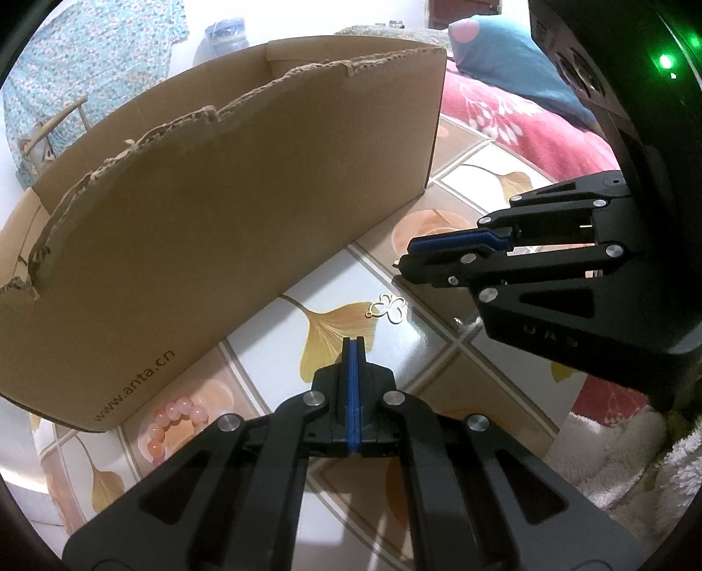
gold butterfly pendant position in the image:
386,307
table pixel:
443,351
3D distance between the spot at pixel 488,381 and the large open cardboard box seen at 219,211:
0.141 m
the spot at pixel 438,74 observed depth:
0.115 m
the spot at pixel 331,352 depth from viewpoint:
0.130 m
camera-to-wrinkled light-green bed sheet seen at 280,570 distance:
Not found
